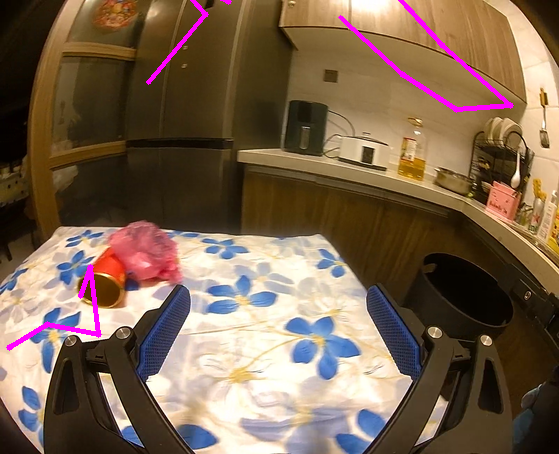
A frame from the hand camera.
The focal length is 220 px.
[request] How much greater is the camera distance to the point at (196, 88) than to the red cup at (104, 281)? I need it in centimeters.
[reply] 48.9
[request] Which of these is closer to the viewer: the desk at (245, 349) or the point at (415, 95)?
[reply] desk at (245, 349)
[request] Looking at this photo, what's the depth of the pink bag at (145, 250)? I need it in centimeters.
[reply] 27.4
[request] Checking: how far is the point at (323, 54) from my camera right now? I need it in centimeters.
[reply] 104.0
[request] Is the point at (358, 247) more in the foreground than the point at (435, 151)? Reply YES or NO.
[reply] YES
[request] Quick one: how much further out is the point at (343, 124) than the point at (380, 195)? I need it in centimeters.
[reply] 40.6
